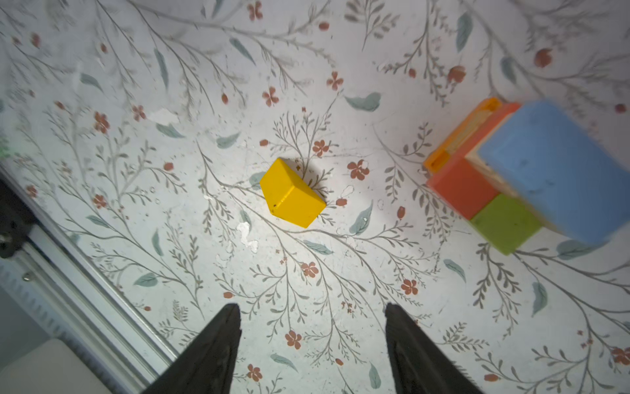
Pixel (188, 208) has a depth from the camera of 22 centimeters.
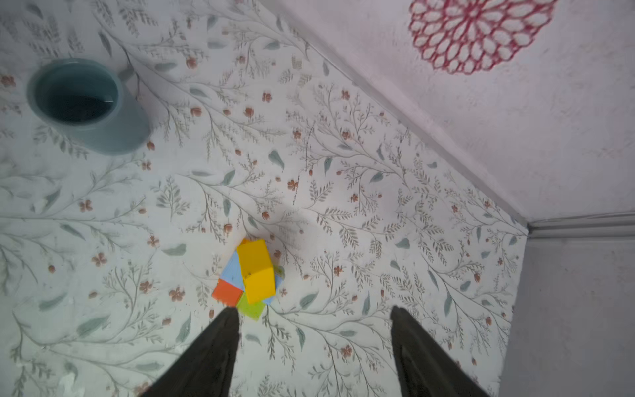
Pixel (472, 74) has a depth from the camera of 37 centimeters.
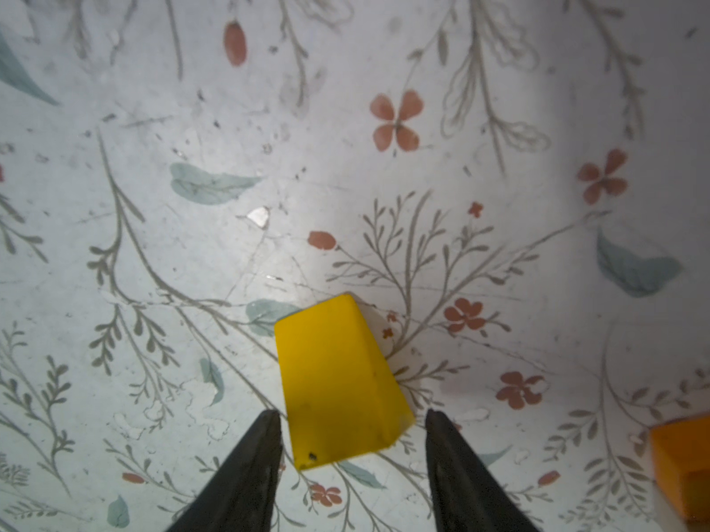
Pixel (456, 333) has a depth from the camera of 10 centimeters.
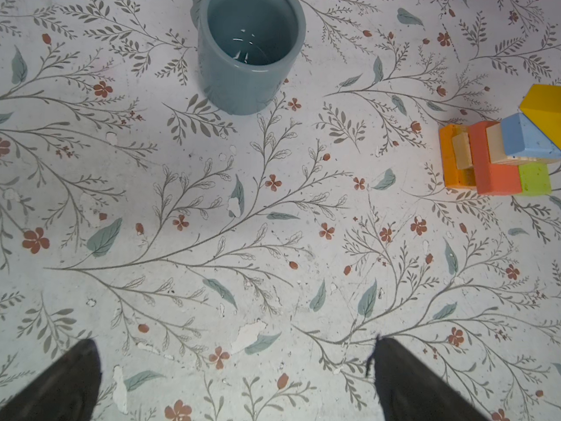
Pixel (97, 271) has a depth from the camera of 21 centimeters.
